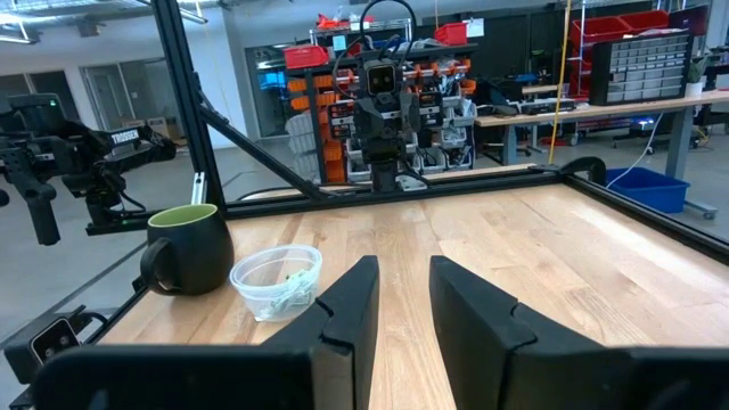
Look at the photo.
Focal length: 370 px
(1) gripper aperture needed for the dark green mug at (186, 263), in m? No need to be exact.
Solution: 0.10m
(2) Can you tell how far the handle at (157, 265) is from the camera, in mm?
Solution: 423mm
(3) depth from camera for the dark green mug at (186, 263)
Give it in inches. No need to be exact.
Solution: 18in
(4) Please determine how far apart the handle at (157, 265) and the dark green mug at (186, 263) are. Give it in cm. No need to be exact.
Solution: 3cm
